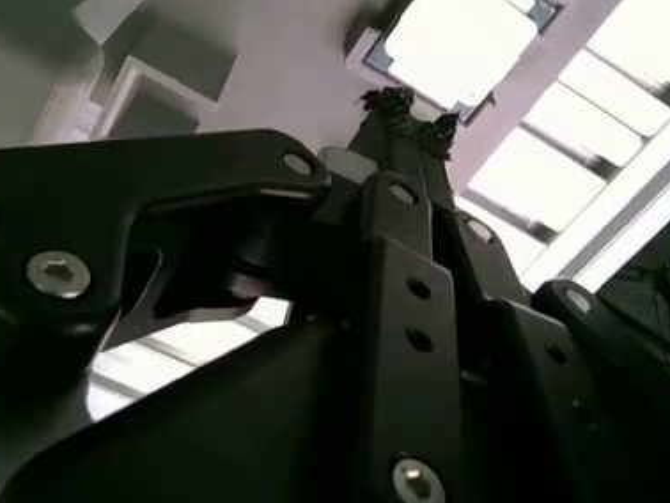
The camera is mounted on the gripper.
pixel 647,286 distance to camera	1.272 meters.
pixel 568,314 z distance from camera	0.113 meters.
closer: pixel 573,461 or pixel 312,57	Pixel 573,461.
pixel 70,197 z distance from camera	0.085 meters.
